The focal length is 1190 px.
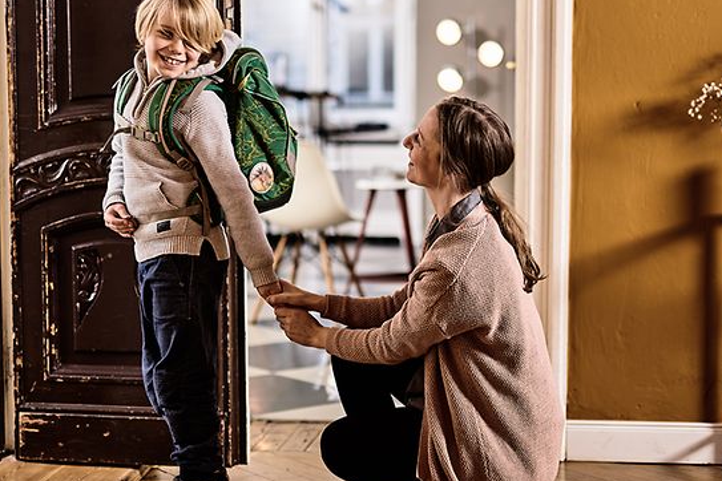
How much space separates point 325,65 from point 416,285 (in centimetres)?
650

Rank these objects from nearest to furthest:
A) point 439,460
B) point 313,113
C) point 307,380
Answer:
point 439,460 → point 307,380 → point 313,113

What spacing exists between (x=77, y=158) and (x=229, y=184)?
34.1 inches

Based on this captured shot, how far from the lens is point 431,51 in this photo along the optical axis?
24.7 feet

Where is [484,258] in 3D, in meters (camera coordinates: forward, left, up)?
(2.60, -0.27, -0.04)

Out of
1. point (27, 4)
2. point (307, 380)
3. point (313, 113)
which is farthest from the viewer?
point (313, 113)

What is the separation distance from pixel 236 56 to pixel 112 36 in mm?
642

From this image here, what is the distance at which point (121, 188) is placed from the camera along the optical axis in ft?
9.48

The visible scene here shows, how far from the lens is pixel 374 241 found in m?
8.94

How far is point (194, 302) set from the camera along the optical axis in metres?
2.82

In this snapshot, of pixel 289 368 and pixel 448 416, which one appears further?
pixel 289 368

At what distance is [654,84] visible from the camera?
3442mm

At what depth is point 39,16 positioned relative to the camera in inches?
133

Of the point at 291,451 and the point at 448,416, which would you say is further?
the point at 291,451

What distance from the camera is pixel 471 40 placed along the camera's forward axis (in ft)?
24.2

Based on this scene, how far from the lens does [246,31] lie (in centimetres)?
924

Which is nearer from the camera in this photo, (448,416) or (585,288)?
(448,416)

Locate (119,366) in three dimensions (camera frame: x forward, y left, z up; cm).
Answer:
(344, 69, -36)

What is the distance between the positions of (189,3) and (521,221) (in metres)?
0.92

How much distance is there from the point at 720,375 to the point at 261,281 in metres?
1.56

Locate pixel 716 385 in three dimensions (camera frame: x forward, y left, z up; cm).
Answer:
(351, -106, -43)

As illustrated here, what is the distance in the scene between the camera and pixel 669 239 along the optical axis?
3.48 metres

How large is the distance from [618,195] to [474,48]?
4.00 metres
